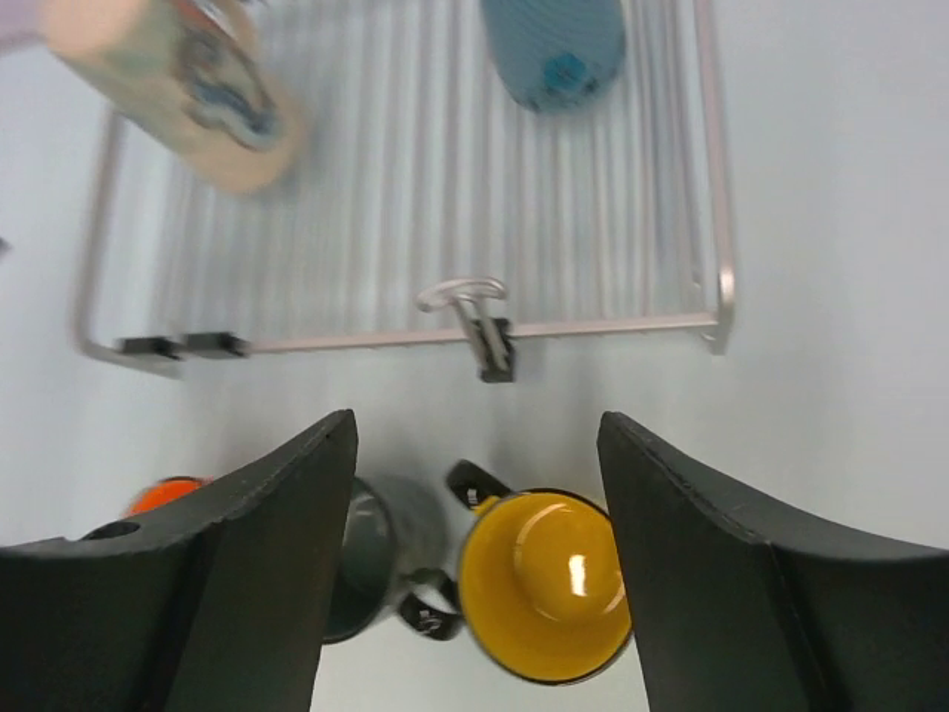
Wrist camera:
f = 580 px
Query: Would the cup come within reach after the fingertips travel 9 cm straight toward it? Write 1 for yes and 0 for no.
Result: 0
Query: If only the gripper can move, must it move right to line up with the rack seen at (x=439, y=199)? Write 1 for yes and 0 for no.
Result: 0
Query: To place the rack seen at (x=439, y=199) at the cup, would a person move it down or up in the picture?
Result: down
